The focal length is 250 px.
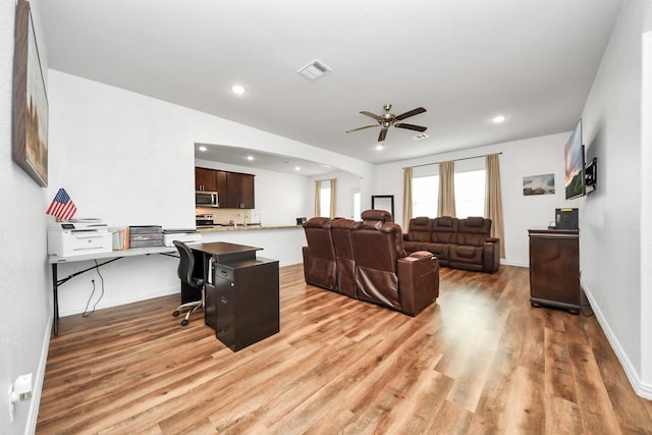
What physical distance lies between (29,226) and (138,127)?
2347 mm

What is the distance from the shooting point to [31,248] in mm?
1641

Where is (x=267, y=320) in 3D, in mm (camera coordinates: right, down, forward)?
(-573, 1006, 2467)

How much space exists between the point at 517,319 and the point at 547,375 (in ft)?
3.61

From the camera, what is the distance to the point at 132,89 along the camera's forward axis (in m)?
3.31

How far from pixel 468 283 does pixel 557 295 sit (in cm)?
138

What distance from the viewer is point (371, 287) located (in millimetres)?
3326

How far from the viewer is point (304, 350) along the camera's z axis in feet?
7.29

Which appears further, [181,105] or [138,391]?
[181,105]

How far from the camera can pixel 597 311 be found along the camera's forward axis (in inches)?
109

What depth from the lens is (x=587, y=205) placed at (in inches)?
139

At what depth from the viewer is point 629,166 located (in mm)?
1853

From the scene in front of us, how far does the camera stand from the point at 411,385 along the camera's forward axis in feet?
5.77

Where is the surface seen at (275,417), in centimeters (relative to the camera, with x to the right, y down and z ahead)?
(-30, 118, 149)

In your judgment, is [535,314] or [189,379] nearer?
[189,379]

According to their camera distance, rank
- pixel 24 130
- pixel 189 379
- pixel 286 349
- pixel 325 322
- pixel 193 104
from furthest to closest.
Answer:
pixel 193 104
pixel 325 322
pixel 286 349
pixel 189 379
pixel 24 130

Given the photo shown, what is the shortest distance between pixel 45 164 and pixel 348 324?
121 inches

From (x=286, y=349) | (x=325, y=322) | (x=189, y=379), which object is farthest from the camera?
(x=325, y=322)

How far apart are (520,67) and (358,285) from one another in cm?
325

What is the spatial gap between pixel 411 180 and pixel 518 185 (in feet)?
8.16

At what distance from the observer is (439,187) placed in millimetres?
6668

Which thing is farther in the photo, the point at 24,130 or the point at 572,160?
the point at 572,160

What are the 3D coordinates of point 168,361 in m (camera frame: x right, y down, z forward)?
(-1.29, 1.18, 2.06)
